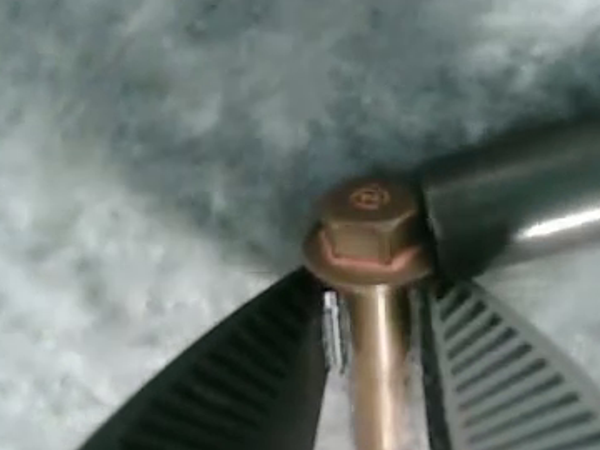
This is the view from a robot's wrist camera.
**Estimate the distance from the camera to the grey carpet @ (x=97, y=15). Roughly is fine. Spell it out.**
ninety-nine millimetres

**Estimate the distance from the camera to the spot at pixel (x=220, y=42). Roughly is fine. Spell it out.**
ninety-nine millimetres

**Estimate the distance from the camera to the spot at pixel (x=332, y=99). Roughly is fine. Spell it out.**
one hundred one millimetres

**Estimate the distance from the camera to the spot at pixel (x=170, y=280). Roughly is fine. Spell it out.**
one hundred seventeen millimetres

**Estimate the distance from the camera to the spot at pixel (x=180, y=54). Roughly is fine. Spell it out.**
one hundred millimetres

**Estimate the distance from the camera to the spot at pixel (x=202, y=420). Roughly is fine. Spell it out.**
ninety-five millimetres

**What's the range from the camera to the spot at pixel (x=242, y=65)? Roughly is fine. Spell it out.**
one hundred millimetres

